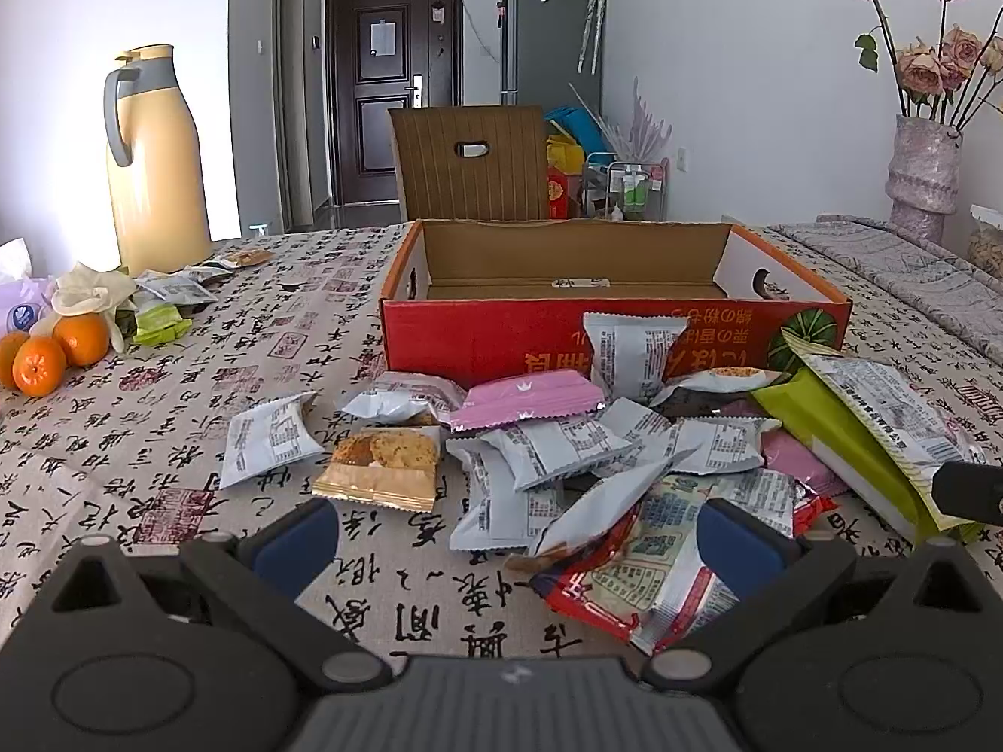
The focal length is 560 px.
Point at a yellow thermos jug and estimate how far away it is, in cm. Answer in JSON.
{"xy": [153, 163], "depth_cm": 56.5}
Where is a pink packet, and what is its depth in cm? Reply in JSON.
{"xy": [526, 398], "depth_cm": 28.4}
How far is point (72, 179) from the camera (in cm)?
224.2
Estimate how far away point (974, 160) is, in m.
0.664
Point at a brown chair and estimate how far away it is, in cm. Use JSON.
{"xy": [470, 163], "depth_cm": 128.4}
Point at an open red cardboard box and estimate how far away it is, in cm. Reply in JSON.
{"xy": [492, 333], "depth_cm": 34.2}
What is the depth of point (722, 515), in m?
0.118
